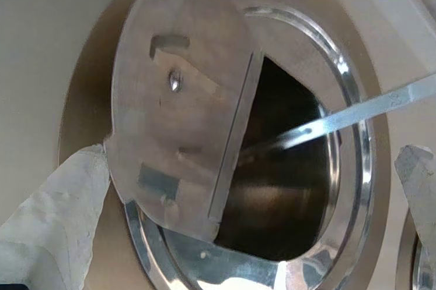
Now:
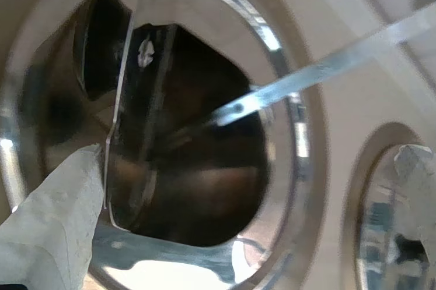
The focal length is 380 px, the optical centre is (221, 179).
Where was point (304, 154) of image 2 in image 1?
[367, 178]
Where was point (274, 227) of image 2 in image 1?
[336, 248]
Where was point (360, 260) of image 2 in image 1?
[415, 286]
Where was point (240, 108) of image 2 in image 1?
[308, 131]
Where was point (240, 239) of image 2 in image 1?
[305, 257]
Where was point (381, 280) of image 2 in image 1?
out of view
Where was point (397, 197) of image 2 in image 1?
out of view
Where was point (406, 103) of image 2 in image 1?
out of view
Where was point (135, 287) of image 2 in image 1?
out of view
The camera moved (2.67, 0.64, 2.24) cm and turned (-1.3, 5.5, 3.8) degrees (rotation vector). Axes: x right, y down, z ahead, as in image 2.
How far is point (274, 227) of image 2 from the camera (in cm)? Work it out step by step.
Same point in image 1: (336, 248)
Lens distortion: small
Without the rotation = (336, 248) rotated by (1.3, -5.5, -3.8) degrees = (301, 231)
Parallax in x = 301 - 274 = 27 px
Pixels from centre = 301 - 221 = 80 px
Depth = (focal length * move right - pixels from centre * move ahead) / parallax = (380 * 2.67 - 80 * 2.24) / 27 = (1014.6 - 179.2) / 27 = 835.4 / 27 = 30.9 cm
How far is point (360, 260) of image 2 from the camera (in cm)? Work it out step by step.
Same point in image 1: (415, 286)
Lens distortion: small
Without the rotation = (415, 286) rotated by (1.3, -5.5, -3.8) degrees = (376, 261)
Parallax in x = 376 - 360 = 16 px
Pixels from centre = 376 - 221 = 155 px
Depth = (focal length * move right - pixels from centre * move ahead) / parallax = (380 * 2.67 - 155 * 2.24) / 16 = (1014.6 - 347.2) / 16 = 667.4 / 16 = 41.7 cm
